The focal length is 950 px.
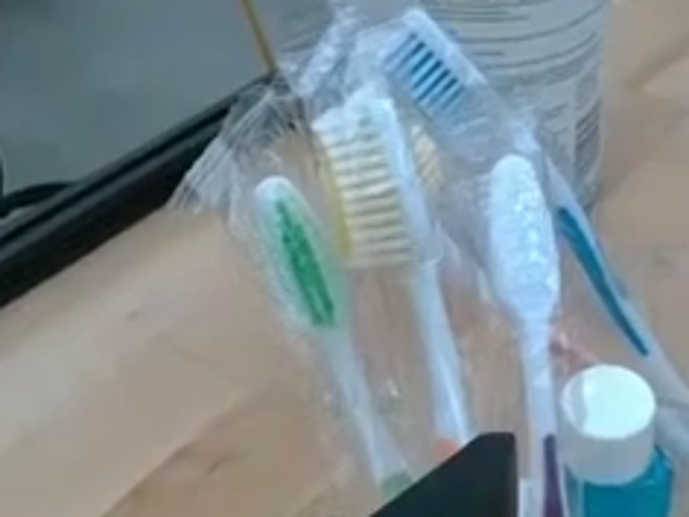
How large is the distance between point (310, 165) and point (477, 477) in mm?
99

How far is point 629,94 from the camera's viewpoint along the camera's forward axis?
0.479 m

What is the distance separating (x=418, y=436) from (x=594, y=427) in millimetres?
49

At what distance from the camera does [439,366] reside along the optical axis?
180 millimetres

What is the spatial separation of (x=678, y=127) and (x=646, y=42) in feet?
0.281

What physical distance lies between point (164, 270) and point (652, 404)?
0.255m

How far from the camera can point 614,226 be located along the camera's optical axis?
15.94 inches

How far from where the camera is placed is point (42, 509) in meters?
0.336

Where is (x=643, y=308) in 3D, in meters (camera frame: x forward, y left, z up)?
(0.365, -0.119, -0.020)

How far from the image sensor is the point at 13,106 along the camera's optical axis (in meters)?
2.213

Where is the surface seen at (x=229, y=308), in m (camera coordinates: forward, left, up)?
(0.397, 0.043, -0.020)

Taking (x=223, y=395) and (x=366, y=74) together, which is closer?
(x=366, y=74)

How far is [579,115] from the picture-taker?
37.3cm

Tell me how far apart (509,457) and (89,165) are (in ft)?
6.543

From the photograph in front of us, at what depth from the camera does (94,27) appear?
96.62 inches

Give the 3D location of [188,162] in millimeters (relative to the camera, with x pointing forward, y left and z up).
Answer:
(459, 67, 43)

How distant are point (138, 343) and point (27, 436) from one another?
5.2 centimetres

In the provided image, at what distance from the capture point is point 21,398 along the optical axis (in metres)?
0.375

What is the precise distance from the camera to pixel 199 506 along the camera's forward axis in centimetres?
32.6

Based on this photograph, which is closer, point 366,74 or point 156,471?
point 366,74
